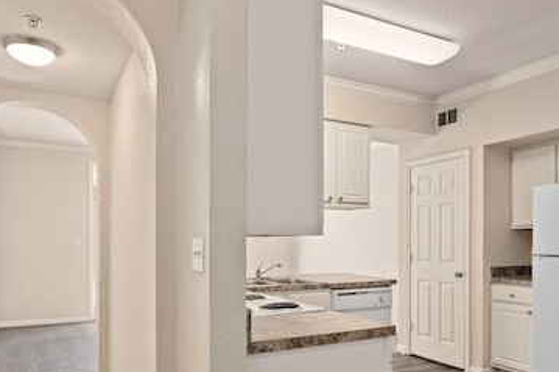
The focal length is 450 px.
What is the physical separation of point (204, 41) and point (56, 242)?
6036 mm

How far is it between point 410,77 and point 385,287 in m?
1.83

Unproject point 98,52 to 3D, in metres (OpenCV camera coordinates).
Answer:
(-1.04, -0.76, 2.77)

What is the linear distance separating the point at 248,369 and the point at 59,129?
205 inches

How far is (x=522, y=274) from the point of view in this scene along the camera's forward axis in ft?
13.6

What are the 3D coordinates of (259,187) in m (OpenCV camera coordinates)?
(-0.07, 0.01, 1.53)

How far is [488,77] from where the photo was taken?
13.1ft

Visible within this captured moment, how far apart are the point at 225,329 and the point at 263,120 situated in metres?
0.70

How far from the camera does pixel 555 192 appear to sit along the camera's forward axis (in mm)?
3354

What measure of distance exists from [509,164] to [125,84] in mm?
3388

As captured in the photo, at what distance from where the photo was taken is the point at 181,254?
1729mm

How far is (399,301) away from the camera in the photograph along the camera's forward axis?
468 cm

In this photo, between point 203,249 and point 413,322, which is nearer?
point 203,249

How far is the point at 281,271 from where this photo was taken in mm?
6047

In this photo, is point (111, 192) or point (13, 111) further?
point (13, 111)

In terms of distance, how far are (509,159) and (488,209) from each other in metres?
0.57

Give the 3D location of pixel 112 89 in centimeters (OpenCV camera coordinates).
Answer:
(-117, -66, 335)

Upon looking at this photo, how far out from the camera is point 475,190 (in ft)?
13.3

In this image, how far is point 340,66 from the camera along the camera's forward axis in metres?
3.80

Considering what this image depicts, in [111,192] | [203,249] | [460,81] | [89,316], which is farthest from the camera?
[89,316]

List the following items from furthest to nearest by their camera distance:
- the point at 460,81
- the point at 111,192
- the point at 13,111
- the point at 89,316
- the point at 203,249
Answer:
the point at 89,316, the point at 13,111, the point at 460,81, the point at 111,192, the point at 203,249

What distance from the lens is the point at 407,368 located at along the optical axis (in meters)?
4.11

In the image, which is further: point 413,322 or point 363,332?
point 413,322
